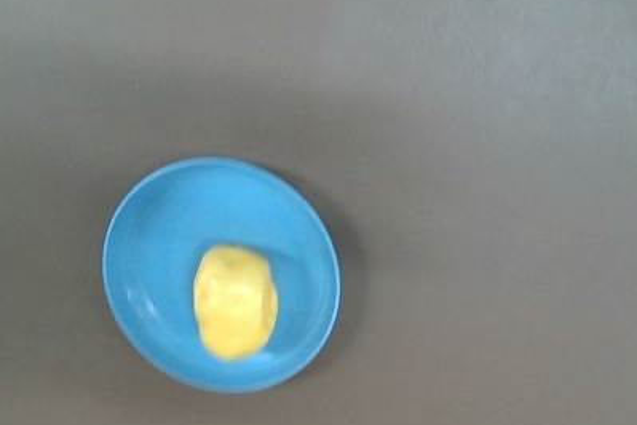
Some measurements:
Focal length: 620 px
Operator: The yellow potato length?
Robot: 0.090 meters
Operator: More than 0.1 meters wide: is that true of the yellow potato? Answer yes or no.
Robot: no
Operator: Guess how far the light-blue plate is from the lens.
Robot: 0.511 meters
